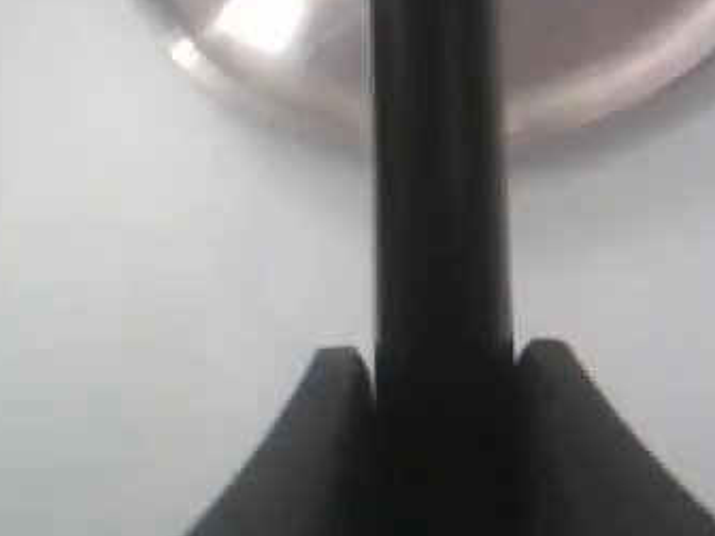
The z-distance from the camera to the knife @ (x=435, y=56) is 4.4 inches.
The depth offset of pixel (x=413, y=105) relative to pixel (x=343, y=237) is -9.4 inches.
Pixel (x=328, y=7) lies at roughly 14.1 inches from the camera.
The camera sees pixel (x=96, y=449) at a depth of 13.7 inches.
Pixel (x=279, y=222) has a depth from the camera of 13.9 inches.
